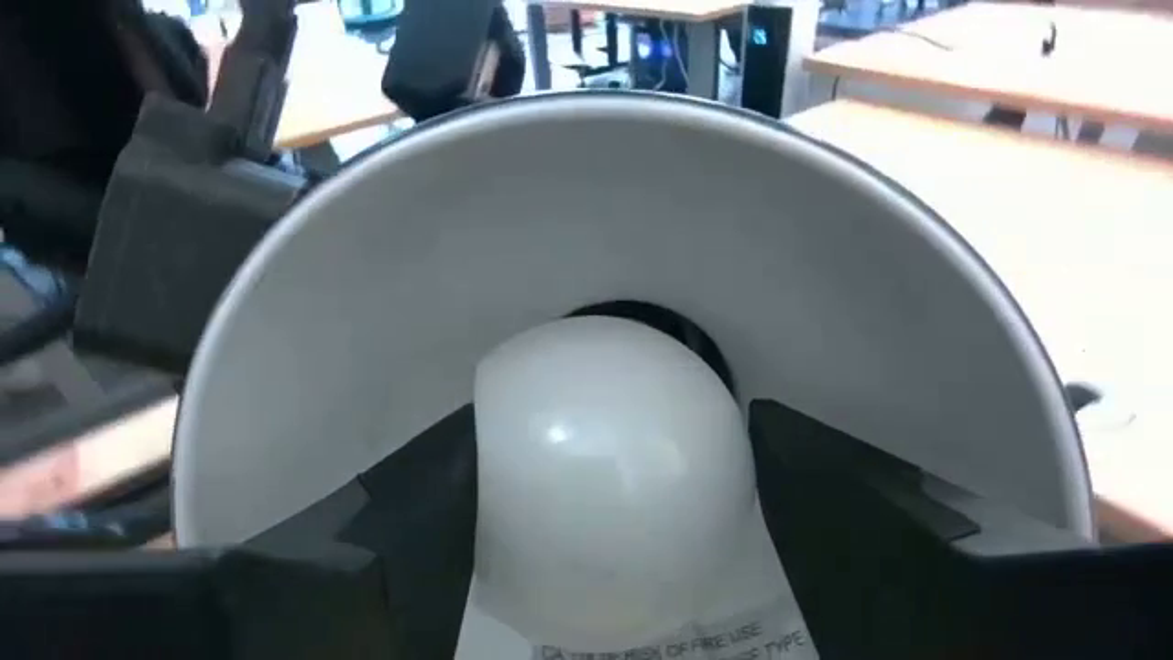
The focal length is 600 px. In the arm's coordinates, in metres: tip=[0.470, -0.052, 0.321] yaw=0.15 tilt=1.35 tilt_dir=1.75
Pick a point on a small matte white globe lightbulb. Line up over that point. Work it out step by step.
Small matte white globe lightbulb: pixel (614, 468)
Spot straight below the gripper: (641, 432)
Error right in the picture ≈ -0.005 m
Error up in the picture ≈ -0.017 m
Picture right, in the arm's axes = (cos(yaw), sin(yaw)) = (cos(0.15), sin(0.15)) = (0.989, 0.149)
Picture up, in the arm's axes = (-sin(yaw), cos(yaw)) = (-0.149, 0.989)
Move = error right × picture right + error up × picture up = -0.005 × (0.989, 0.149) + (-0.017) × (-0.149, 0.989) = (-0.002, -0.018) m
Target = tip + move = (0.470, -0.052) + (-0.002, -0.018) = (0.468, -0.070) m
Length of the move = √((-0.002)² + (-0.018)²) = 0.018 m
Lined up to begin with (within 0.02 m)? 0.018 < 0.02, so yes
